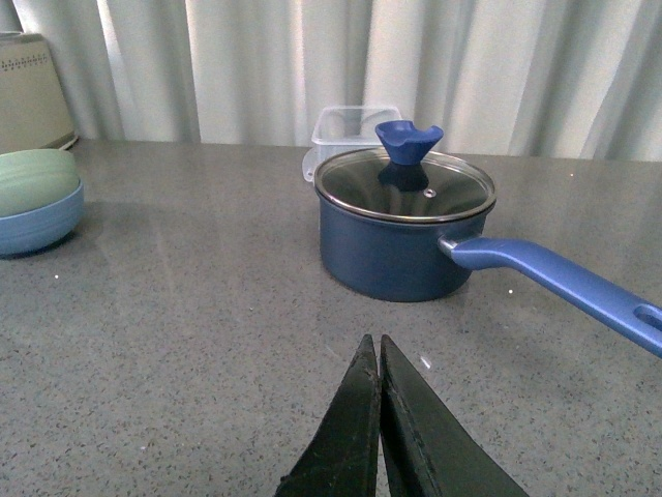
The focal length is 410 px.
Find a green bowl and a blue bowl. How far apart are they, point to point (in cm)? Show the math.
Green bowl: pixel (37, 178), depth ≈ 39.6 cm
Blue bowl: pixel (26, 232), depth ≈ 39.2 cm
Gap across the image ≈ 5.3 cm
Depth gap = 39.6 - 39.2 = 0.4 cm
Total distance = √(gap across the image² + depth gap²) = √(5.3² + 0.4²) = 5.3 cm
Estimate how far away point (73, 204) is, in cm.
43.0
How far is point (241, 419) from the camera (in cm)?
26.8
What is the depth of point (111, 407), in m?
0.28
